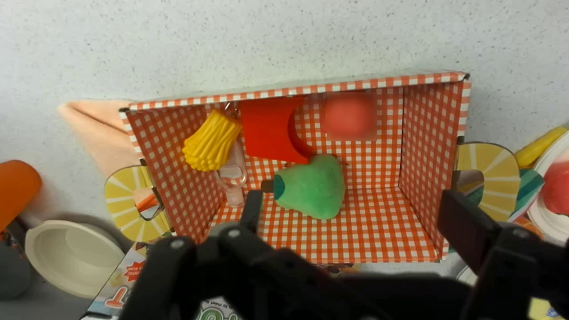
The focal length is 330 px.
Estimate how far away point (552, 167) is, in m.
0.338
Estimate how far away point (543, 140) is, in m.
0.334
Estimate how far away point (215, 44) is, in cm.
32.7
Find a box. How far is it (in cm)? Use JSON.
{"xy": [431, 178], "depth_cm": 29.9}
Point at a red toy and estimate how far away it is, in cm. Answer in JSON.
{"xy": [350, 117], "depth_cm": 28.9}
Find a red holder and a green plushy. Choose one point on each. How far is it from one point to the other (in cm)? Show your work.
Red holder: at (270, 129), depth: about 32.3 cm
Green plushy: at (311, 186), depth: about 32.8 cm
Difference across the image: about 7.1 cm
Depth difference = 32.8 - 32.3 = 0.5 cm
Straight-line distance = sqrt(difference across the image^2 + depth difference^2) = sqrt(7.1^2 + 0.5^2) = 7.1 cm
